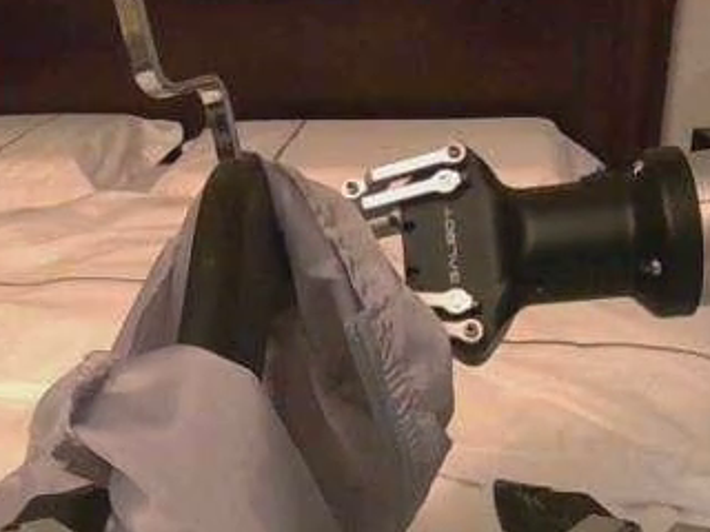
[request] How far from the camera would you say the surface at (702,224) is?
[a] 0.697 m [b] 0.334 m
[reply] [b] 0.334 m
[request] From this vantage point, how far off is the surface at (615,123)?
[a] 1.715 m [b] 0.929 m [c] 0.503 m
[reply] [a] 1.715 m
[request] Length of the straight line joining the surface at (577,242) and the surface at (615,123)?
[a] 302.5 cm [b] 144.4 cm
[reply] [b] 144.4 cm
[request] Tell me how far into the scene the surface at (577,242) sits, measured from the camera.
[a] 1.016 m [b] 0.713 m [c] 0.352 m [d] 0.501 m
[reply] [c] 0.352 m
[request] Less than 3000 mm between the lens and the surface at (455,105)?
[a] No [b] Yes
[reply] [b] Yes
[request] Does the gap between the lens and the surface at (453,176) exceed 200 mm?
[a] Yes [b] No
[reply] [a] Yes
